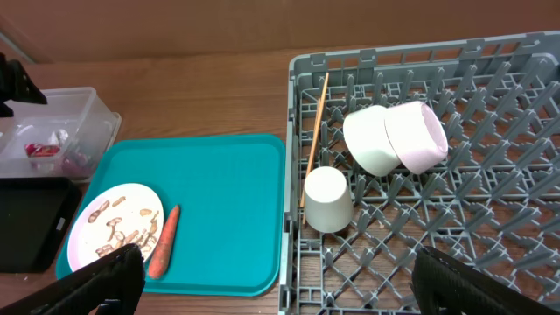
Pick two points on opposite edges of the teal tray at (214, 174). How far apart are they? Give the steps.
True size ~ 30.7 cm
Edges: (178, 293), (183, 138)
Size in the image = sqrt((183 - 178)**2 + (293 - 138)**2) = 155 px
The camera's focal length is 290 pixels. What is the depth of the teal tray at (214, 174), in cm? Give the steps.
Depth = focal length * true size / size in the image = 290 * 30.7 / 155 = 57.4 cm
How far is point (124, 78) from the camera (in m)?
0.789
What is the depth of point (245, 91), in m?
0.680
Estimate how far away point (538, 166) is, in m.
0.455
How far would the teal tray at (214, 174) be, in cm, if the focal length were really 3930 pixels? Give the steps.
Depth = focal length * true size / size in the image = 3930 * 30.7 / 155 = 778.4 cm
